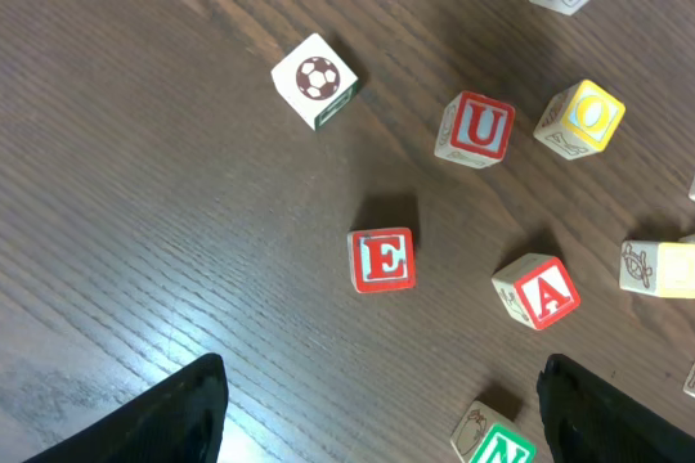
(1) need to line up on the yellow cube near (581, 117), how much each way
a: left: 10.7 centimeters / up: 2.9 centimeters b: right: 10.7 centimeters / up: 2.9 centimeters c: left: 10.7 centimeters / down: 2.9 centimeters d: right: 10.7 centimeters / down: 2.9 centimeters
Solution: b
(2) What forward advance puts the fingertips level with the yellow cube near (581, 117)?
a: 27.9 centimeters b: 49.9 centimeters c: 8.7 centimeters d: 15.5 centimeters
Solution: d
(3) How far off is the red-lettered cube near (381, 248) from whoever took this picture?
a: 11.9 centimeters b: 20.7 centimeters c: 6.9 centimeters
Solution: b
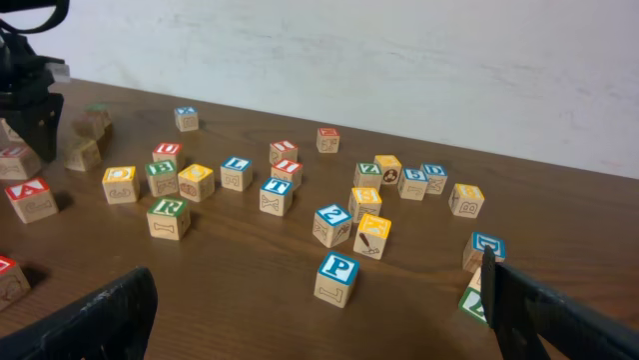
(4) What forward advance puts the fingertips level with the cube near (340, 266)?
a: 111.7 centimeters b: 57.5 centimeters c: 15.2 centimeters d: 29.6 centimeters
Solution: c
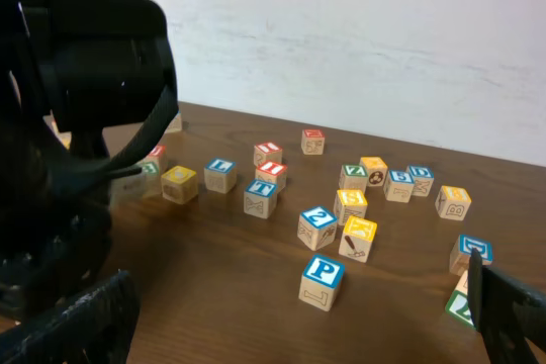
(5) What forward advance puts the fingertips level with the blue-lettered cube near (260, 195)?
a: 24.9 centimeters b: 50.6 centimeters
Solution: a
